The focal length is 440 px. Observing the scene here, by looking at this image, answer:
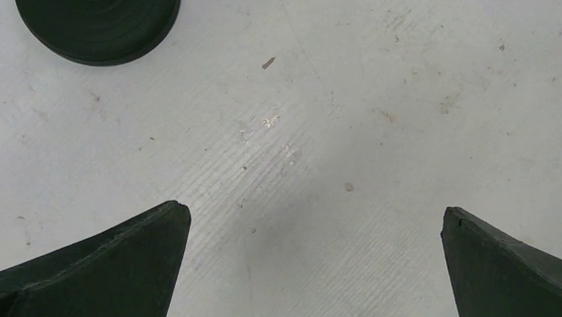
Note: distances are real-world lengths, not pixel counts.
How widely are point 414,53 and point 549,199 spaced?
0.16 meters

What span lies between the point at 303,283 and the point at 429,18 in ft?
0.74

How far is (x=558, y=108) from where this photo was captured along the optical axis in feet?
1.07

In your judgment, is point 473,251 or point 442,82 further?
point 442,82

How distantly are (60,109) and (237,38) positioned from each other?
13.5 centimetres

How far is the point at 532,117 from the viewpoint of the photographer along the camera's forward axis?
0.33m

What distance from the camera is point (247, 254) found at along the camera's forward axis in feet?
1.04

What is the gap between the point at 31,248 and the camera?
317 millimetres

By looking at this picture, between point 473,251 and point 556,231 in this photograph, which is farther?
point 556,231

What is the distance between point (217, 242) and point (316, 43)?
165 mm

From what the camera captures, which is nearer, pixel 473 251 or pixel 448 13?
pixel 473 251

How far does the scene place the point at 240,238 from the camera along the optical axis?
318 mm

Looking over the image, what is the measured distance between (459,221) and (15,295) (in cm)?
10.9

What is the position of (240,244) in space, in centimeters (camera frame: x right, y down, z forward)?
(-2.8, 6.2, 31.8)

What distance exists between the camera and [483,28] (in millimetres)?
332

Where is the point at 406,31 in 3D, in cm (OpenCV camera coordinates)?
(9.8, -9.9, 33.2)

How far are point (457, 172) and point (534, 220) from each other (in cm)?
7.3

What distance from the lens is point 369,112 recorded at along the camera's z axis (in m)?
0.33

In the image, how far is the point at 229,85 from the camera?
327mm

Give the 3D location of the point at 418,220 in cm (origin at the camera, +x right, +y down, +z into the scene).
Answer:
(10.5, 4.7, 32.0)

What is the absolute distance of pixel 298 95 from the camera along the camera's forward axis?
1.073 feet
